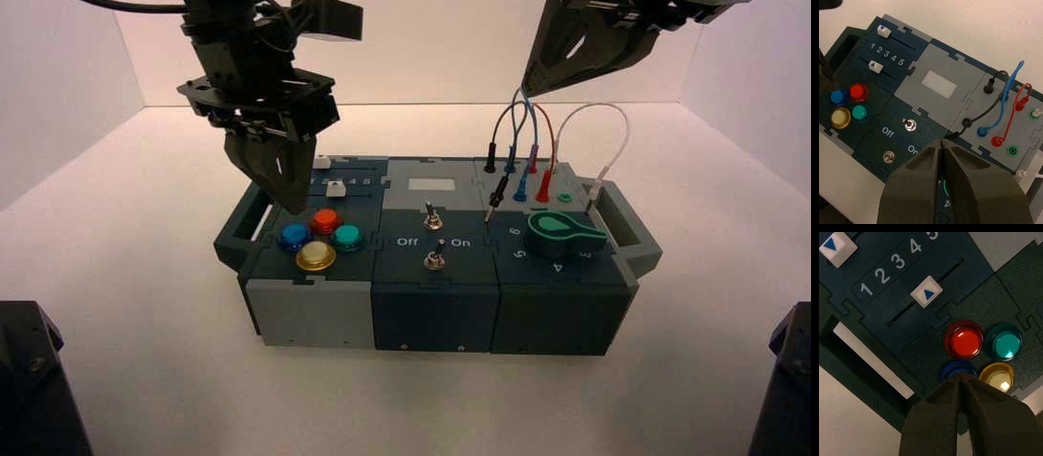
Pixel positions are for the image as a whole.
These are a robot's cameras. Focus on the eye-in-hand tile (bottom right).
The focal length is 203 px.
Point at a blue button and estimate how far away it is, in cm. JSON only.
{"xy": [950, 368], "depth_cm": 16.3}
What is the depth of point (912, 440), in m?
0.07
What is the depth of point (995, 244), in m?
0.14
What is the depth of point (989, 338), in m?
0.16
